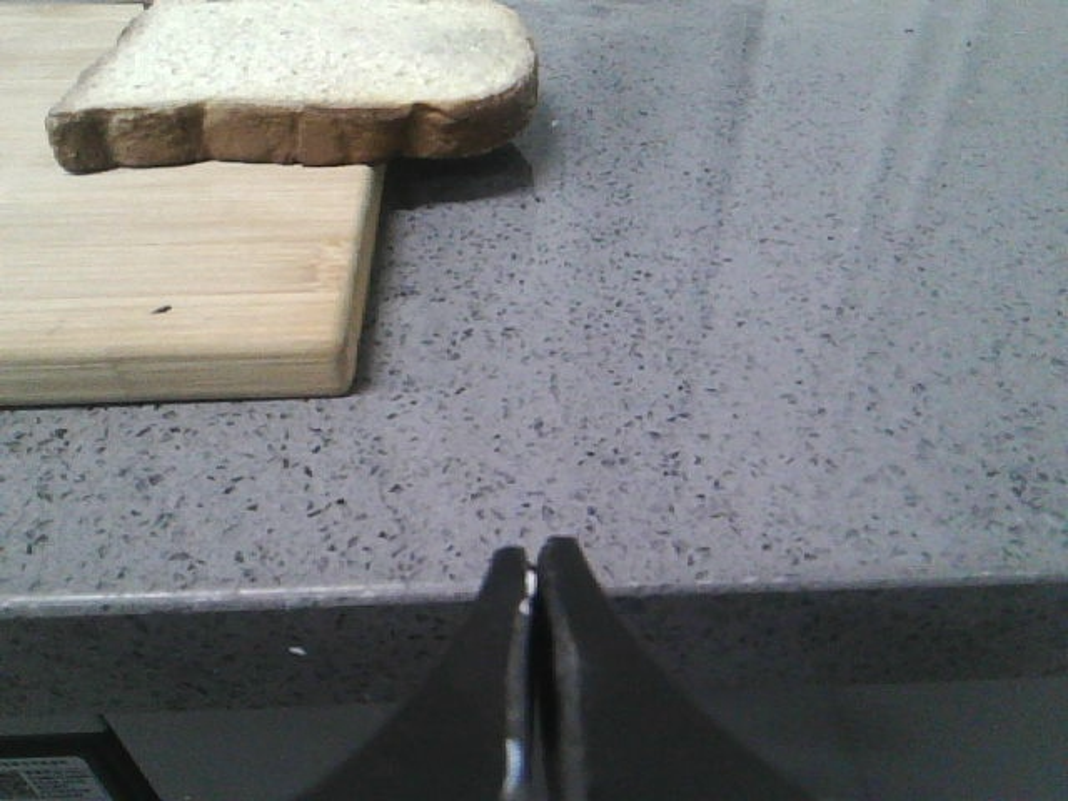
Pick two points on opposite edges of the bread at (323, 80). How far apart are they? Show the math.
Actual size ≈ 13.8 cm
Endpoints: (73, 88), (536, 75)
Size in the image = √((536 − 73)² + (88 − 75)²) = 463 px
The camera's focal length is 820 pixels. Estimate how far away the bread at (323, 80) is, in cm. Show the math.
Distance = focal length × actual size / size in the image = 820 × 13.8 / 463 = 24.4 cm
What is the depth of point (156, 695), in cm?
16.8
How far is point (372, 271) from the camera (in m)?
0.233
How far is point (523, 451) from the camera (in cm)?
18.2
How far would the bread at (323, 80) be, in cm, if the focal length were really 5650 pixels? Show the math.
Distance = focal length × actual size / size in the image = 5650 × 13.8 / 463 = 168.4 cm
